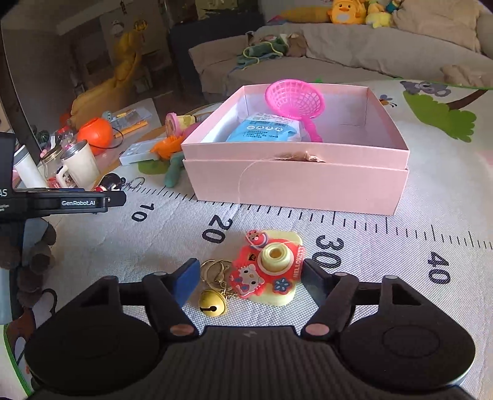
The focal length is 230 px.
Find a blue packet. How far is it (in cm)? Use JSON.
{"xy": [265, 131], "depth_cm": 24.3}
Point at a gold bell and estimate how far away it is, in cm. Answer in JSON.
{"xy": [211, 303], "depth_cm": 12.8}
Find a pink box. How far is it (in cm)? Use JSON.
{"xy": [296, 182], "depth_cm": 18.8}
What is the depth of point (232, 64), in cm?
142.2
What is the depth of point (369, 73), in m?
0.901
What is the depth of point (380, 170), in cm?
15.8
